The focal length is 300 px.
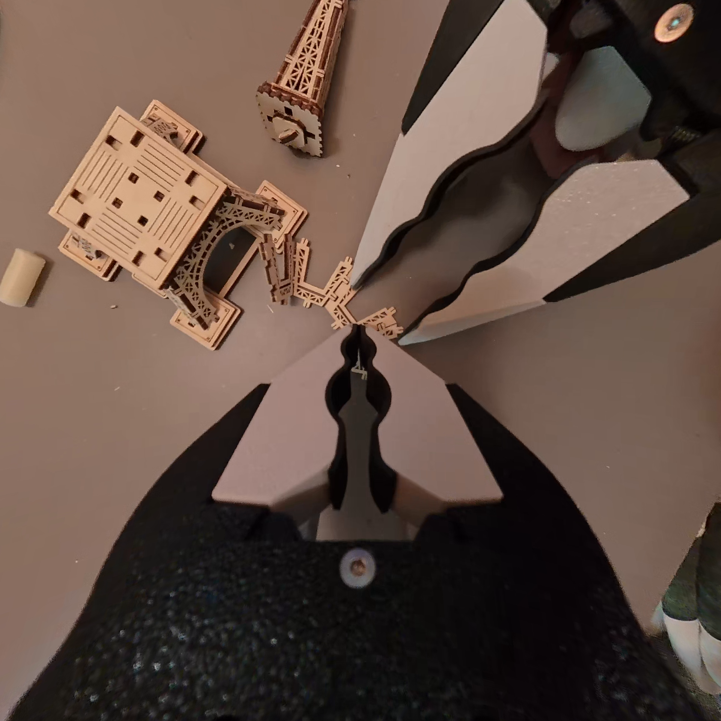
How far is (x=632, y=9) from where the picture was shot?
0.067 meters

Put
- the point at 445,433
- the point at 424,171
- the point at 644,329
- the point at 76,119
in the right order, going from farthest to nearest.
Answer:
the point at 644,329
the point at 76,119
the point at 424,171
the point at 445,433

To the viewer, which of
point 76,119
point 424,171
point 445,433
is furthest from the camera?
point 76,119

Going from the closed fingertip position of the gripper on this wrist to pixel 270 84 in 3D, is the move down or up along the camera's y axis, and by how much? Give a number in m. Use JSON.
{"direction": "up", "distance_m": 0.095}

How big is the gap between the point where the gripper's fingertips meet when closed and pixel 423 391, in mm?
66

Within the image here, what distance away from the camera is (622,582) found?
0.589 ft

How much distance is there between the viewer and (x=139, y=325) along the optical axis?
0.491ft

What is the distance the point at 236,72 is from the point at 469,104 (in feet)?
0.396

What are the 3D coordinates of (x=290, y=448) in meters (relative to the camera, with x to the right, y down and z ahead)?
(-0.018, 0.022, 0.075)

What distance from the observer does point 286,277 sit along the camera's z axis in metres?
0.147

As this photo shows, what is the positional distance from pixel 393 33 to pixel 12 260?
20.5 cm

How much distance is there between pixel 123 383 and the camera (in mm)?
152

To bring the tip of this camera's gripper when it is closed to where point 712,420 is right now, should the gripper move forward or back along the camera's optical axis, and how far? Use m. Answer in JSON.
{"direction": "forward", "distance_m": 0.021}

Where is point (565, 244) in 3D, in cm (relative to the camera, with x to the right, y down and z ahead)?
(6.3, -3.6, 9.3)

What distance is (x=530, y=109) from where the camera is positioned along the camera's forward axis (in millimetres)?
84

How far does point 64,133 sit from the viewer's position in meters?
0.140

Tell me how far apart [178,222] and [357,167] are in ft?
0.290

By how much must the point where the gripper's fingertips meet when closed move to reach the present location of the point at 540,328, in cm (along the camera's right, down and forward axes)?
(9.7, -0.3, 1.1)

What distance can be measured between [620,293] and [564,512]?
0.157 metres

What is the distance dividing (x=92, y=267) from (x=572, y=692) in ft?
0.664

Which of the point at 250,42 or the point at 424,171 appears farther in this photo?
the point at 250,42

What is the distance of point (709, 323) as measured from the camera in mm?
169

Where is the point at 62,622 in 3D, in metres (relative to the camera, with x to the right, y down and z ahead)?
(-0.157, 0.138, 0.160)

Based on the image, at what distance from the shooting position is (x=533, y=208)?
0.516 feet

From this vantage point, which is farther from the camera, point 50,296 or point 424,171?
point 50,296

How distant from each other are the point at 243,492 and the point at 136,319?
0.129 m

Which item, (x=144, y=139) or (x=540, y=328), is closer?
(x=144, y=139)
